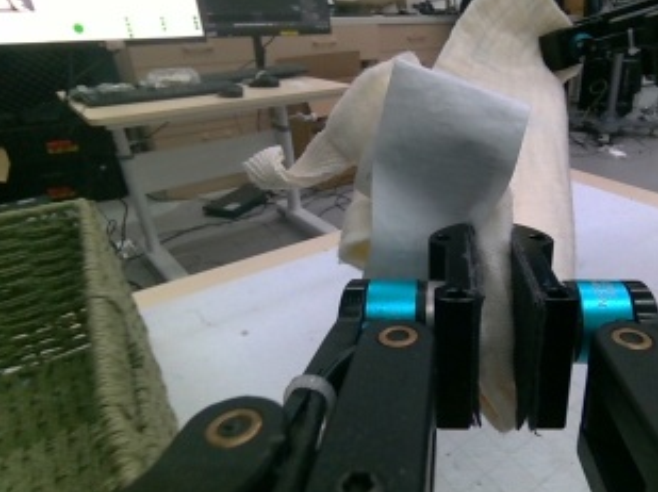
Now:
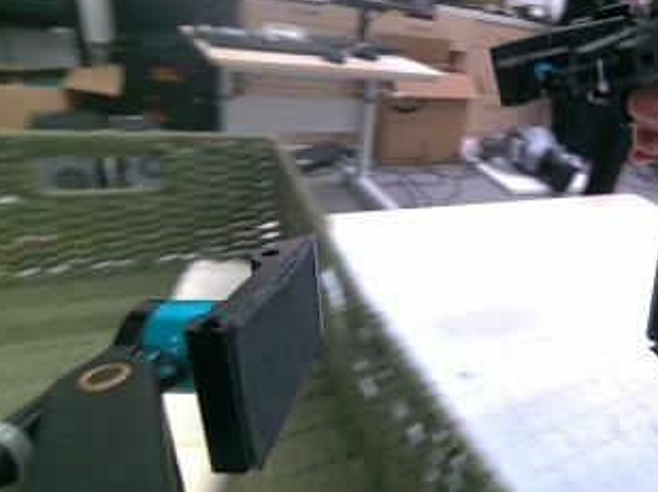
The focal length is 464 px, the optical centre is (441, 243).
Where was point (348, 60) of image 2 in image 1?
[247, 92]
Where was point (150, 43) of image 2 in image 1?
[35, 117]
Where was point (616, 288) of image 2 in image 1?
hidden
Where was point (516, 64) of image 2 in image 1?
moved
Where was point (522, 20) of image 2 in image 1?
[426, 16]
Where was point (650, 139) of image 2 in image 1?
moved
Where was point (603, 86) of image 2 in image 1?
moved
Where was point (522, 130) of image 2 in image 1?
hidden
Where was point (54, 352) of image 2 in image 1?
out of view
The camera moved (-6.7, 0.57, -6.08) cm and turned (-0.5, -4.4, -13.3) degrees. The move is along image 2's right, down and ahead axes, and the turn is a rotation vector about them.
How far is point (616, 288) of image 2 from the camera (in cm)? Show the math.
Match in image 1: hidden, so can't triangulate
Estimated depth ≈ 50.9 cm
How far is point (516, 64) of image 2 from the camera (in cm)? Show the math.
Match in image 1: it moved, so can't triangulate
Estimated depth ≈ 28.0 cm
